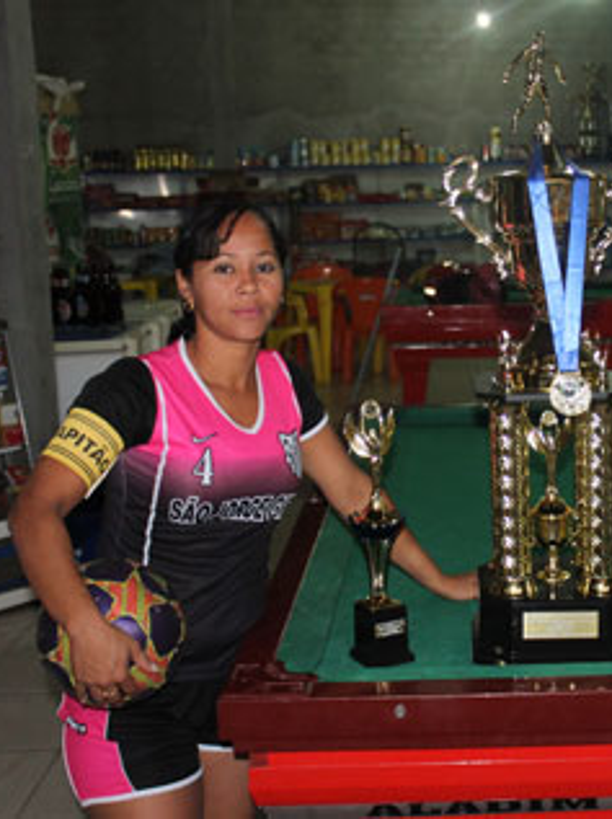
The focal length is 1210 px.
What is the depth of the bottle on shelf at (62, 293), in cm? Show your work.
Edge pixels: (60, 266), (63, 326)
Physical span ~ 27.0 cm
Apparent span = sqrt((63 - 60)**2 + (326 - 266)**2) = 60 px
Distance = focal length * physical span / apparent span = 1210 * 27.0 / 60 = 544.5 cm
